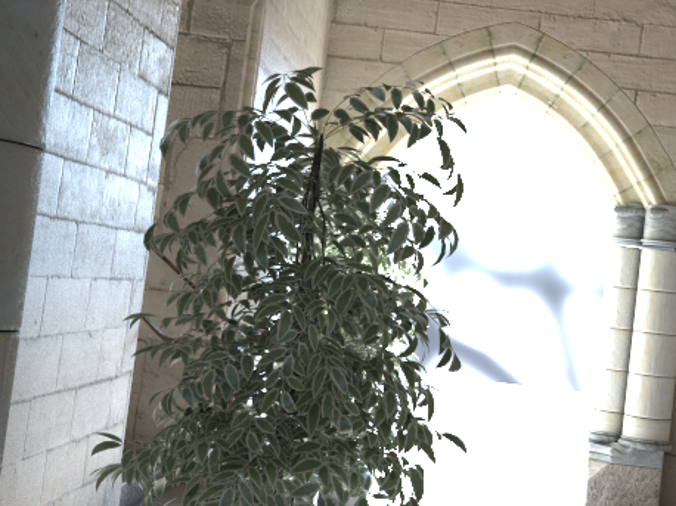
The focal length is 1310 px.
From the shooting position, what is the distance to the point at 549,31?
23.5ft

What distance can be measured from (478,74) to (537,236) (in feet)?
6.50

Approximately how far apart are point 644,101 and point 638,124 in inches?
5.4

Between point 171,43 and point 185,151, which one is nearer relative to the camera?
point 171,43

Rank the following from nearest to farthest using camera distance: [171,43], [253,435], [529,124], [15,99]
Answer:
[15,99], [253,435], [171,43], [529,124]

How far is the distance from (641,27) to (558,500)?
9.21 ft

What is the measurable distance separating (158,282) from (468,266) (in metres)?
4.09

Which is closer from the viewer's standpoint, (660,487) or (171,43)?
(171,43)

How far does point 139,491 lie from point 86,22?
214 cm

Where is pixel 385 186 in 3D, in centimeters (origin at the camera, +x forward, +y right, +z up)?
(271, 10, 14)

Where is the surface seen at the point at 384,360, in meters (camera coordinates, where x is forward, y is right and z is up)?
(2.91, 0.10, -0.24)

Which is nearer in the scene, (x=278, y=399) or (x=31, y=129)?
(x=31, y=129)

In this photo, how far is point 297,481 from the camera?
2.97m

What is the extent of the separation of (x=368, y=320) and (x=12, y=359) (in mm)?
1162

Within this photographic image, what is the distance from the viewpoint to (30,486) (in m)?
3.12

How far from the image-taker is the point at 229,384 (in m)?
2.71

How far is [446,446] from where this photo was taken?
980cm

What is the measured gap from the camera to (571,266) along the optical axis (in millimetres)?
8957

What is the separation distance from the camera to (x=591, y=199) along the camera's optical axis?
8955 mm

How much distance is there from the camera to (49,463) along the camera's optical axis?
325 centimetres

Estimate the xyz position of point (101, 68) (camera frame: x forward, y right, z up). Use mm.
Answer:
(3246, -568, 448)

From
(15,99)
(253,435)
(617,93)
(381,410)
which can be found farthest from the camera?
(617,93)

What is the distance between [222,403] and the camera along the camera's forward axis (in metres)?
3.03
